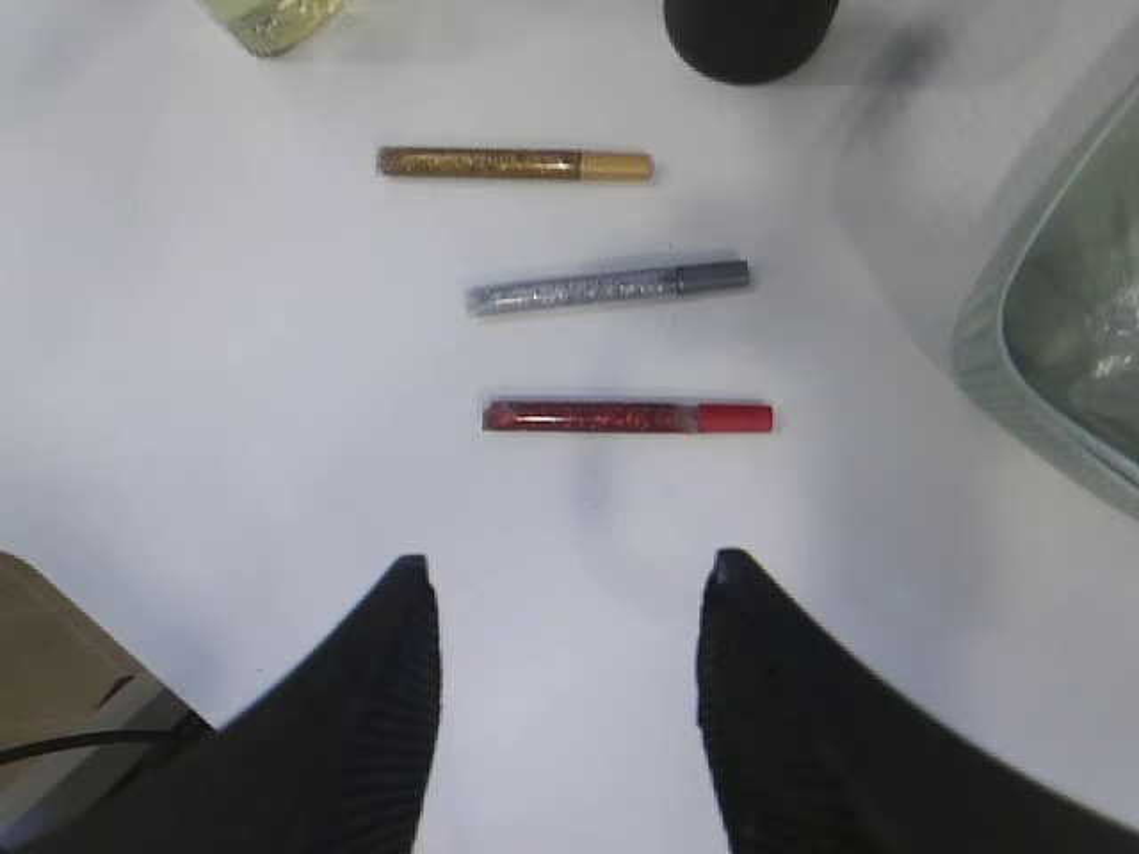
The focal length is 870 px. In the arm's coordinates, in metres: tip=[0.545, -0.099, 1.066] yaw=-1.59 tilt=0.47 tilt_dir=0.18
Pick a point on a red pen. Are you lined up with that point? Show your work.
Red pen: at (627, 418)
Spot straight below the gripper: (612, 469)
Gap right in the picture ≈ 0.007 m
Gap up in the picture ≈ 0.023 m
Picture right, in the arm's axes = (cos(yaw), sin(yaw)) = (cos(-1.59), sin(-1.59)) = (-0.019, -1.000)
Picture up, in the arm's axes = (-sin(yaw), cos(yaw)) = (1.000, -0.019)
Move = gap right × picture right + gap up × picture up = 0.007 × (-0.019, -1.000) + 0.023 × (1.000, -0.019) = (0.023, -0.007) m
New position = tip + move = (0.545, -0.099) + (0.023, -0.007) = (0.568, -0.106) m
Distance to move = √(0.023² + (-0.007)²) = 0.024 m
Lined up (within 0.02 m)? 0.024 ≥ 0.02, so no
